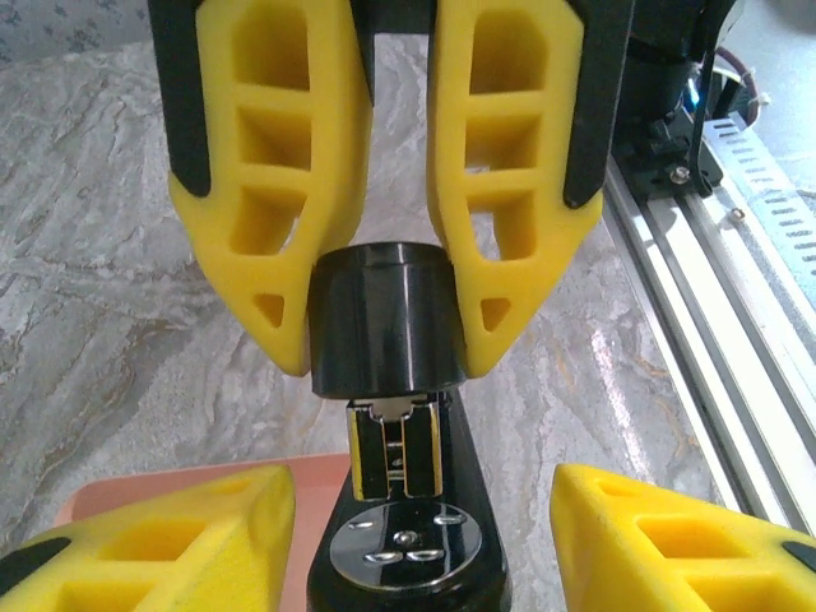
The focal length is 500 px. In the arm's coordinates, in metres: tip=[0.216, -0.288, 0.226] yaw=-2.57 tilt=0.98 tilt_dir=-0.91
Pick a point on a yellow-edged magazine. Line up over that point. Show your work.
Yellow-edged magazine: pixel (398, 453)
Going straight down, the gripper lands at: (421, 494)
Offset right in the image ≈ -0.003 m
Offset up in the image ≈ 0.007 m
Image right, in the arm's axes = (cos(yaw), sin(yaw)) = (cos(-2.57), sin(-2.57)) = (-0.841, -0.541)
Image up, in the arm's axes = (-sin(yaw), cos(yaw)) = (0.541, -0.841)
Move = offset right · image right + offset up · image up = -0.003 · (-0.841, -0.541) + 0.007 · (0.541, -0.841) = (0.006, -0.004) m
New position = tip + move = (0.216, -0.288) + (0.006, -0.004) = (0.222, -0.292) m
Length of the move = √(0.006² + (-0.004)²) = 0.007 m
Lined up already (within 0.02 m)? 0.007 < 0.02, so yes
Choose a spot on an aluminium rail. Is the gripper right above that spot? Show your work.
Aluminium rail: pixel (714, 293)
Going straight down, the gripper lands at: (421, 494)
Offset right in the image ≈ 0.179 m
Offset up in the image ≈ 0.167 m
Image right, in the arm's axes = (cos(yaw), sin(yaw)) = (cos(-2.57), sin(-2.57)) = (-0.841, -0.541)
Image up, in the arm's axes = (-sin(yaw), cos(yaw)) = (0.541, -0.841)
Move = offset right · image right + offset up · image up = 0.179 · (-0.841, -0.541) + 0.167 · (0.541, -0.841) = (-0.060, -0.237) m
New position = tip + move = (0.216, -0.288) + (-0.060, -0.237) = (0.156, -0.525) m
Length of the move = √((-0.060)² + (-0.237)²) = 0.244 m
Lined up (within 0.02 m)? 0.244 ≥ 0.02, so no
